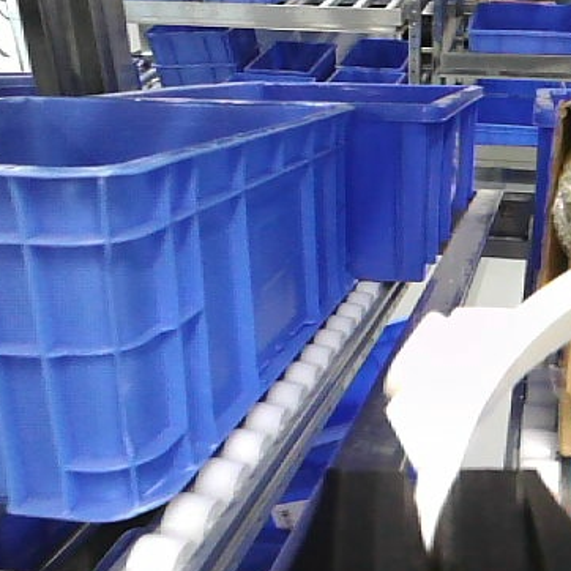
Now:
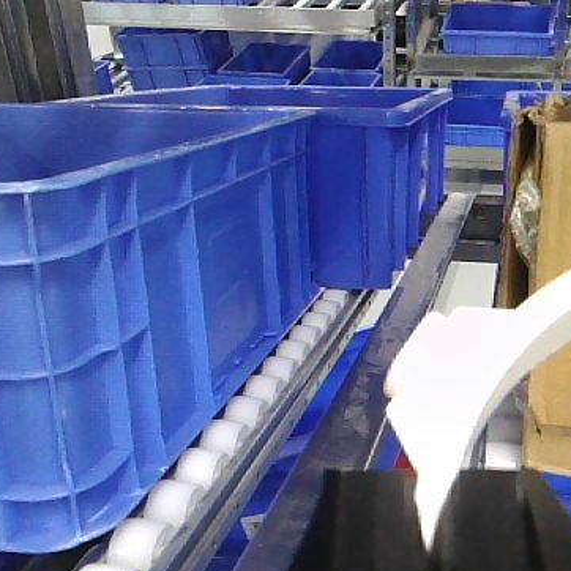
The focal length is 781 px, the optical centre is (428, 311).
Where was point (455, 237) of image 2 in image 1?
[484, 233]
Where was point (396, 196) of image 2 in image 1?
[430, 191]
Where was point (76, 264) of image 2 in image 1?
[141, 246]
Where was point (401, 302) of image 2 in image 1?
[434, 294]
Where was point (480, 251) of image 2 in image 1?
[509, 247]
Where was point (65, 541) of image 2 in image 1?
[124, 512]
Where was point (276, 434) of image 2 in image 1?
[316, 418]
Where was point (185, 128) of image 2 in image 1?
[228, 121]
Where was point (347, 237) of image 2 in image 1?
[382, 230]
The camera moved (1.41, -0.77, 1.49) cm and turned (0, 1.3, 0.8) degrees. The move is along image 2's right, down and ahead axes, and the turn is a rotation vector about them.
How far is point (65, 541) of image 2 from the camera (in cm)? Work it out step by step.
In image 1: (124, 512)
Lens distortion: small
Corrected for the turn = (124, 512) rotated by (0, -1.3, -0.8) degrees = (106, 518)
Parallax in x = 106 - 65 = 41 px
Pixels from centre = 106 - 428 = -322 px
Depth = (focal length * move right - pixels from centre * move ahead) / parallax = (781 * 1.41 - (-322) * 1.49) / 41 = (1101.21 - (-479.78)) / 41 = 1580.99 / 41 = 38.6 cm
